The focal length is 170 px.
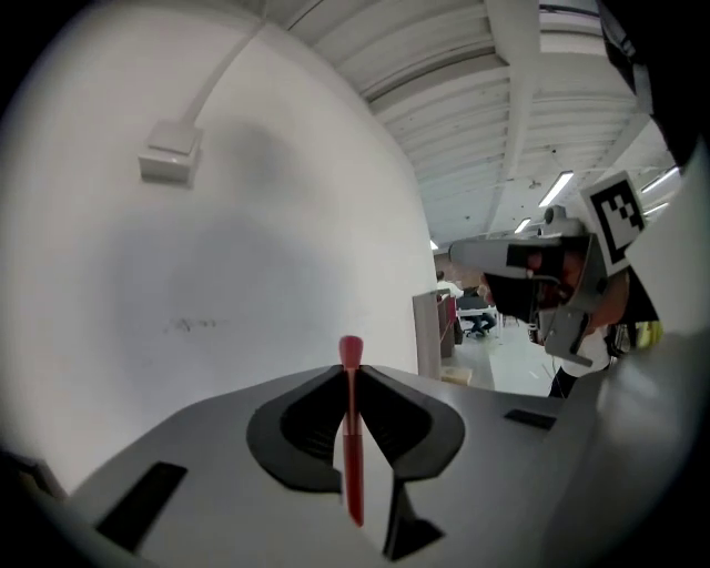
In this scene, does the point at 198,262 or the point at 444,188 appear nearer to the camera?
the point at 198,262

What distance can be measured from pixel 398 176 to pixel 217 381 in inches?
57.35

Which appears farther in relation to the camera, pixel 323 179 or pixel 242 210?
pixel 323 179

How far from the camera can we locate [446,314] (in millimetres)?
1130

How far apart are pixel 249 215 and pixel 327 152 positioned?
389mm

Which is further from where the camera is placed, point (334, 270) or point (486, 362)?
point (486, 362)

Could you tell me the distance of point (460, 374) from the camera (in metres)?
0.900

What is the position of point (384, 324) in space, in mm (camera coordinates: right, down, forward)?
(126, 155, 624)

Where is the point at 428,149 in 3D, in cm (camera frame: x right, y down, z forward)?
(88.4, -154.8, 150.3)

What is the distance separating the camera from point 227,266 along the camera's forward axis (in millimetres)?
236

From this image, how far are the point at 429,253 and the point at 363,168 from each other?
1221mm

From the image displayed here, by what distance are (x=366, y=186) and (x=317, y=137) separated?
28.9cm

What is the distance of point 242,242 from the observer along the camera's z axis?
258 millimetres

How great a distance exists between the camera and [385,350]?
0.608 metres

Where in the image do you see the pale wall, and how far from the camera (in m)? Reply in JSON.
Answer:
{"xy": [221, 276], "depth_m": 0.226}

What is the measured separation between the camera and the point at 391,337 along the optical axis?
25.69 inches

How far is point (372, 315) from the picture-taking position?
562 millimetres

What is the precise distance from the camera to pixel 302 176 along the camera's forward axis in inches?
14.91

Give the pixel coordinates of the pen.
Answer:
(352, 433)
